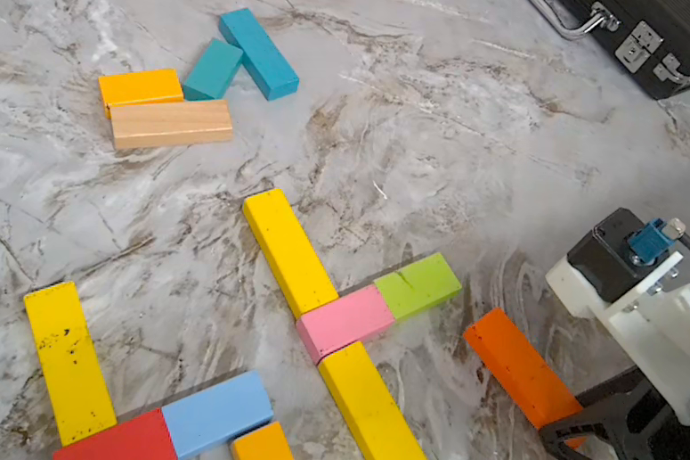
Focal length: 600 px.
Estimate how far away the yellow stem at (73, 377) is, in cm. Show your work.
True size ≈ 8.6 cm
Endpoints: (47, 289), (90, 434)
Size in pixels = √((90 − 47)² + (434 − 289)²) = 151 px
Distance = focal length × true size / size in pixels = 600 × 8.6 / 151 = 34.2 cm
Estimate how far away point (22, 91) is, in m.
0.46
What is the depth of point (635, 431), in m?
0.29
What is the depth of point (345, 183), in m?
0.47
